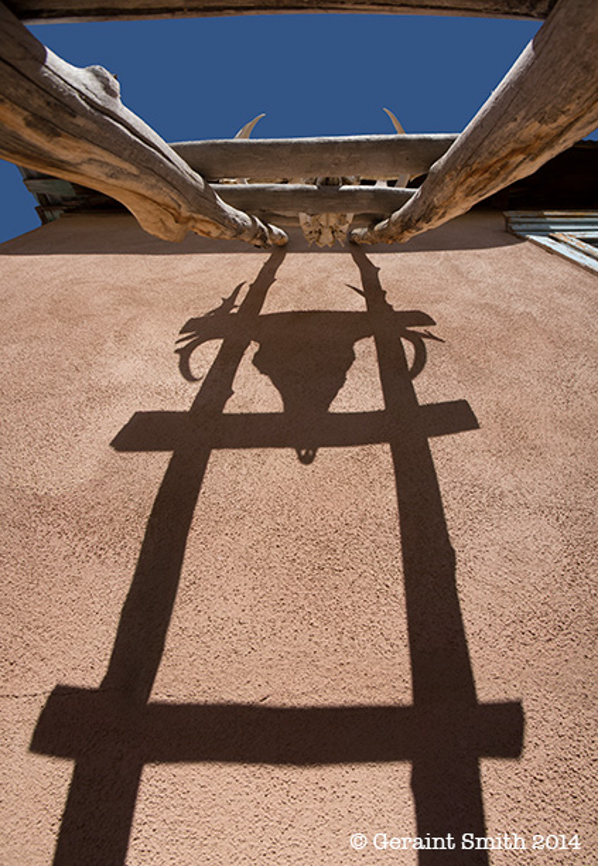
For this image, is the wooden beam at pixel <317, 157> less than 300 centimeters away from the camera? yep
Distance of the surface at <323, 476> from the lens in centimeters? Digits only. 135
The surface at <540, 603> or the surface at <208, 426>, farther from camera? surface at <208, 426>
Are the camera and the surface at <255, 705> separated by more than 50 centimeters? yep
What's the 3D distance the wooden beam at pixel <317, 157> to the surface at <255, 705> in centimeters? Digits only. 144
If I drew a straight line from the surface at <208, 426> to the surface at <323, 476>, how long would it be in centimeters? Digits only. 42
